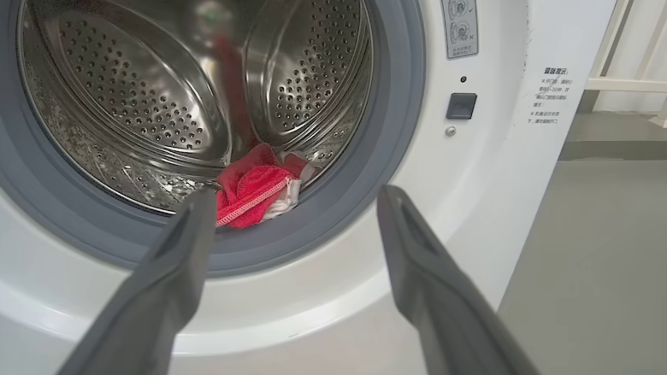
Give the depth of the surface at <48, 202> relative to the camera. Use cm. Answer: 30.4 cm.
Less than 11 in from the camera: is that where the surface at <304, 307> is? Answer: No.
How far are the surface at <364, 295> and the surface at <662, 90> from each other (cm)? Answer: 152.0 cm.
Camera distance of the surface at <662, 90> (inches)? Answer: 55.6 in.
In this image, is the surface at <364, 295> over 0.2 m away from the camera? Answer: Yes.
